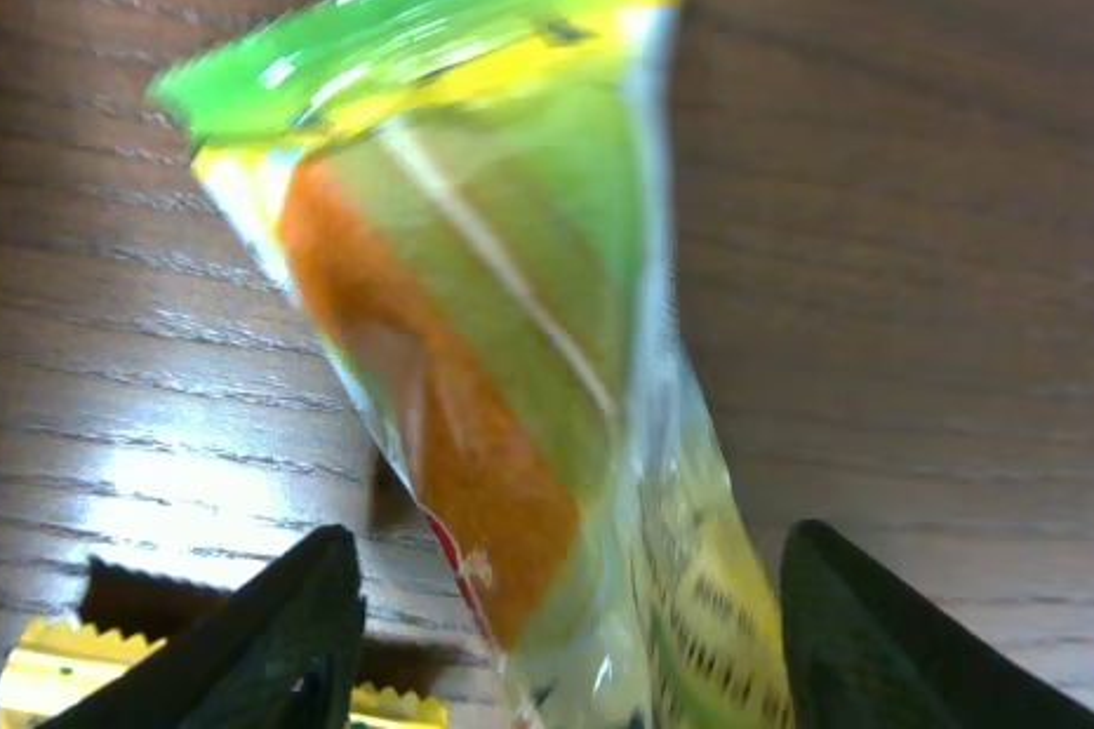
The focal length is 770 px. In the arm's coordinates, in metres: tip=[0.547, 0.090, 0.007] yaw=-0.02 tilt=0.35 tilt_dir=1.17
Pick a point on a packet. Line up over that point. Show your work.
Packet: at (429, 125)
Going straight down, the gripper lands at: (558, 582)
Offset right in the picture: about -0.015 m
Offset up in the picture: about 0.055 m
Picture right, in the arm's axes = (cos(yaw), sin(yaw)) = (cos(-0.02), sin(-0.02)) = (1.000, -0.020)
Picture up, in the arm's axes = (-sin(yaw), cos(yaw)) = (0.020, 1.000)
Move = offset right * picture right + offset up * picture up = -0.015 * (1.000, -0.020) + 0.055 * (0.020, 1.000) = (-0.014, 0.055) m
New position = tip + move = (0.547, 0.090) + (-0.014, 0.055) = (0.533, 0.145) m
Length of the move = sqrt((-0.014)^2 + 0.055^2) = 0.057 m
Lined up already (within 0.02 m)? 0.057 >= 0.02, so no
